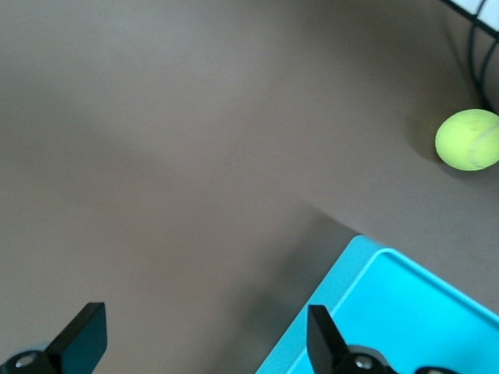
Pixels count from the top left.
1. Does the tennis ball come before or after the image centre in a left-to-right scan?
After
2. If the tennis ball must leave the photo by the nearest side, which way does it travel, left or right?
Right
